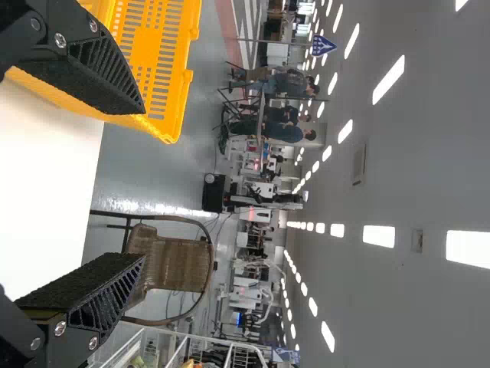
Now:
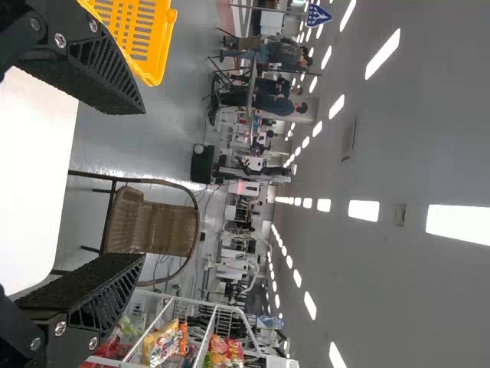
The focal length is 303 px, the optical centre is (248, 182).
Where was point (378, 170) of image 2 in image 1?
[391, 194]
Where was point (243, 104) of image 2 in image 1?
[252, 133]
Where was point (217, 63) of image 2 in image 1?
[226, 94]
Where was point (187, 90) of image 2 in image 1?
[197, 122]
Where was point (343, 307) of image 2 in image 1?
[363, 339]
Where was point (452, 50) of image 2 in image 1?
[458, 76]
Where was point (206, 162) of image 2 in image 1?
[217, 191]
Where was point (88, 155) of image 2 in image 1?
[103, 191]
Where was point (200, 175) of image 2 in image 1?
[211, 205]
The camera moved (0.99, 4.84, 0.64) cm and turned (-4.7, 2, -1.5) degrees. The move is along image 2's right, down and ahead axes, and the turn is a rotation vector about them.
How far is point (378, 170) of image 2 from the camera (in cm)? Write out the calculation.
Same point in image 1: (391, 194)
Lens distortion: small
Without the rotation = (391, 194) rotated by (4.7, -2, 1.5) degrees = (378, 173)
Shift in y = 173 − 170 = 3 px, too small to triangulate
Depth by eye ≈ 430.3 cm
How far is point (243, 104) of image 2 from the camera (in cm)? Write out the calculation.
Same point in image 1: (252, 133)
Lens distortion: small
Without the rotation = (252, 133) rotated by (4.7, -2, 1.5) degrees = (243, 107)
Shift in y = 107 − 104 = 3 px, too small to triangulate
Depth by eye ≈ 588.0 cm
